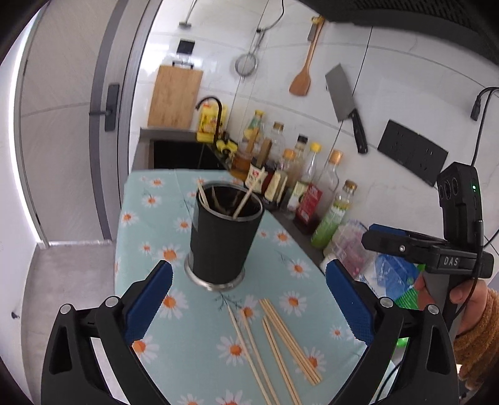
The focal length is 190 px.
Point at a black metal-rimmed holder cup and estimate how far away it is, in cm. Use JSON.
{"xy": [220, 239], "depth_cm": 26.7}
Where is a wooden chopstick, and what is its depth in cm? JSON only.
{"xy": [245, 321], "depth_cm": 28.6}
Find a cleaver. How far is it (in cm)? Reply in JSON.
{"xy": [338, 86], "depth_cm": 44.1}
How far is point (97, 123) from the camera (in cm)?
75.5
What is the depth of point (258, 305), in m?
0.32
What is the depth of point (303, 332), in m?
0.29
